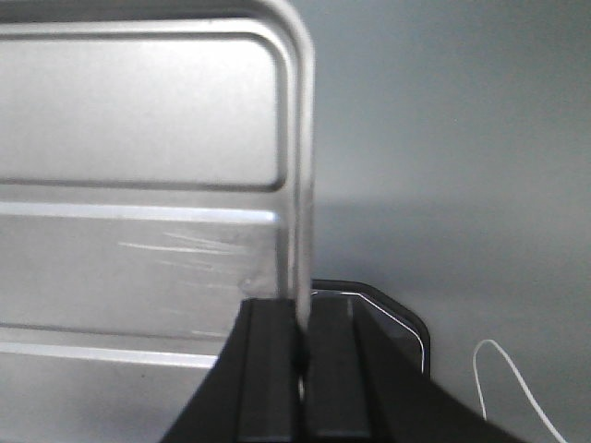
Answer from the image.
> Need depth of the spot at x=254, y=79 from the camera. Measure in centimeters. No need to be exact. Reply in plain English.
The spot at x=254, y=79 sits about 13 centimetres away.
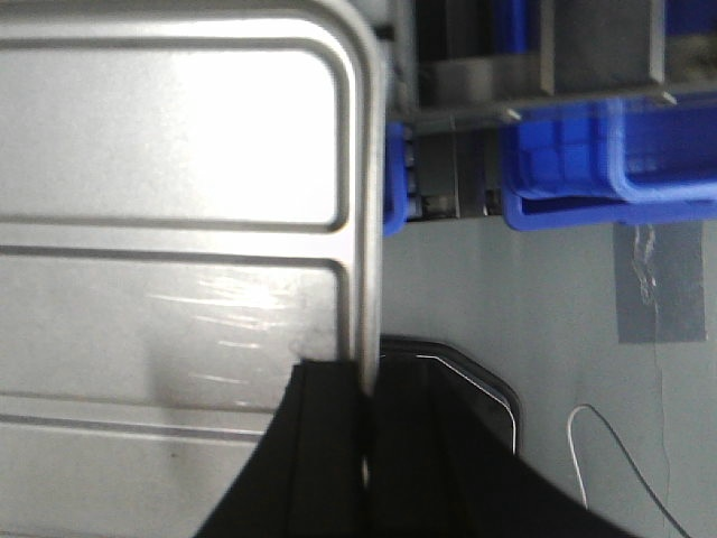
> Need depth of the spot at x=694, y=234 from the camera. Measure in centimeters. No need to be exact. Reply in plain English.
The spot at x=694, y=234 sits about 104 centimetres away.
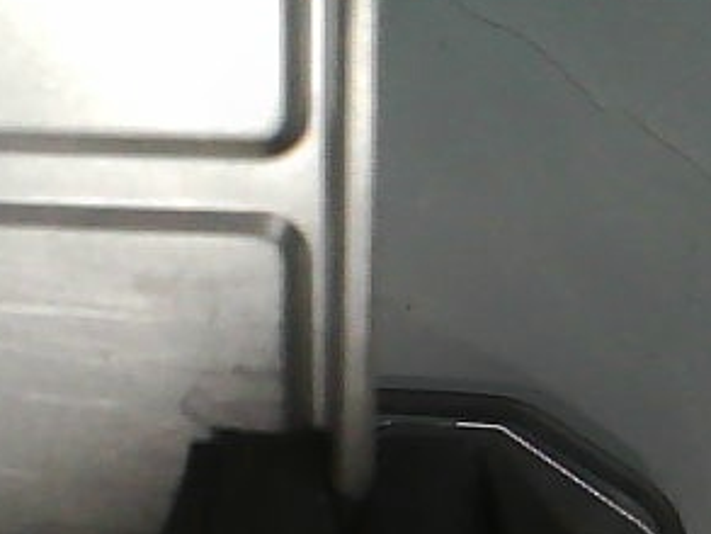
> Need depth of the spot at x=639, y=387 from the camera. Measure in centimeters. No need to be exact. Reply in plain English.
The spot at x=639, y=387 sits about 98 centimetres away.
